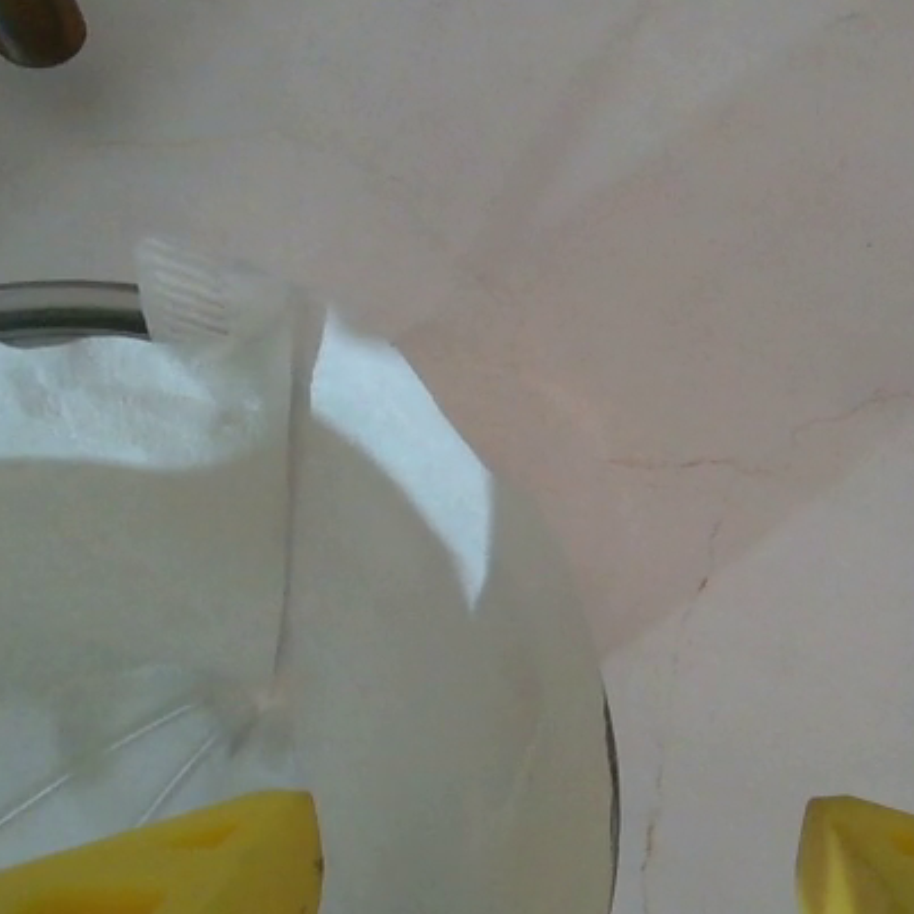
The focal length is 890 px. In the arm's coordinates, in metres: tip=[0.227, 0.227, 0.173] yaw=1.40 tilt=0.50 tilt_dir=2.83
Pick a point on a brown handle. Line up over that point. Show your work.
Brown handle: pixel (32, 19)
Going straight down, the gripper lands at: (525, 699)
Gap right in the image ≈ -0.114 m
Gap up in the image ≈ 0.150 m
Image right, in the arm's axes = (cos(yaw), sin(yaw)) = (cos(1.40), sin(1.40)) = (0.170, 0.985)
Image up, in the arm's axes = (-sin(yaw), cos(yaw)) = (-0.985, 0.170)
Move = gap right × image right + gap up × image up = -0.114 × (0.170, 0.985) + 0.150 × (-0.985, 0.170) = (-0.167, -0.087) m
Goal = tip + move = (0.227, 0.227) + (-0.167, -0.087) = (0.060, 0.140) m
Distance to move = √((-0.167)² + (-0.087)²) = 0.188 m
Lined up before moving (within 0.02 m)? 0.188 ≥ 0.02, so no
